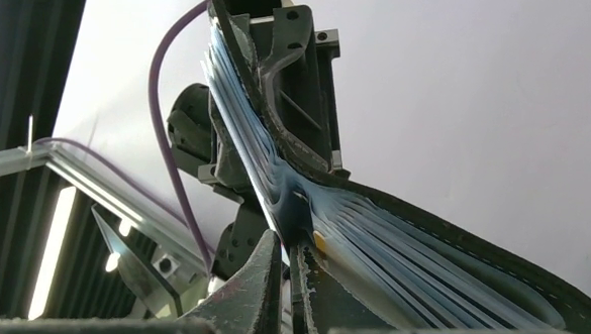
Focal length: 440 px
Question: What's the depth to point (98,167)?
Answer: 0.843m.

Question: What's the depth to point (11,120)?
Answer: 2.138m.

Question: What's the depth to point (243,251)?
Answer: 0.334m.

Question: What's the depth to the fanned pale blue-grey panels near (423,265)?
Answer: 0.127m.

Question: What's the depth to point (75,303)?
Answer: 3.728m.

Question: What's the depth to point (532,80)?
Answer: 0.537m.

